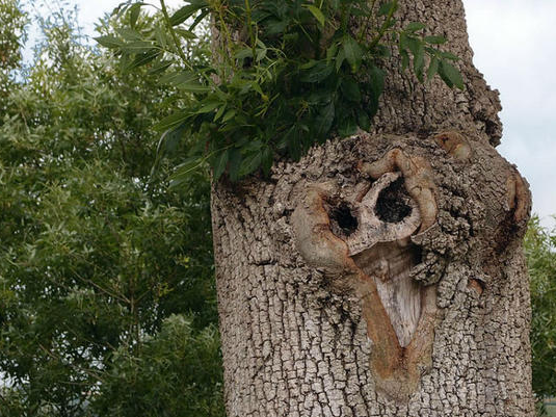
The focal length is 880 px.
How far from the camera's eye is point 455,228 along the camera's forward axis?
2.24 meters

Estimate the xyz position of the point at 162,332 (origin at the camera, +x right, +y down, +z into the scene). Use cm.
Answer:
(-77, 83, 599)

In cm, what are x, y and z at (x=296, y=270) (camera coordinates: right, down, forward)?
(5, 16, 224)

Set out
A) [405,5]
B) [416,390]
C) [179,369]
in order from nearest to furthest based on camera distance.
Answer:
[416,390], [405,5], [179,369]

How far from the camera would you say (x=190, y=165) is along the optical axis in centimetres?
251

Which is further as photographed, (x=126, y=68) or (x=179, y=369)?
(x=179, y=369)

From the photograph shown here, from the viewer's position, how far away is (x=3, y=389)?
22.8 ft

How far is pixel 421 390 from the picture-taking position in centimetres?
214

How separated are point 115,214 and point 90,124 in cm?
111

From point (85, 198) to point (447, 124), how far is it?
4339 mm

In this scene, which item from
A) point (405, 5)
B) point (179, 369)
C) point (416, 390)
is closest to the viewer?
point (416, 390)

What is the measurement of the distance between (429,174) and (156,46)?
2.74 ft

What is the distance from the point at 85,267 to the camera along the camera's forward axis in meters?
6.43

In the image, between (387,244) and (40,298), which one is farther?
(40,298)

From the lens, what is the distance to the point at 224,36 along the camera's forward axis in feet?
7.83

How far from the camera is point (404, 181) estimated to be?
2287 millimetres

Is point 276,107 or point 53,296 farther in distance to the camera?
point 53,296

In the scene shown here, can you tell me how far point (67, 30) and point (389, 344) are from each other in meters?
7.66

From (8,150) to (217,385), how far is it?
10.3 feet

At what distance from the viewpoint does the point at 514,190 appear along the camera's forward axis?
7.89ft

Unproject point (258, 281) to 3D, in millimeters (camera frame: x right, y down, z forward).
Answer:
(-51, 192, 2329)

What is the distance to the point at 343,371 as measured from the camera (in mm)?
2152

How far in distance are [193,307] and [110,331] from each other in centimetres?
69
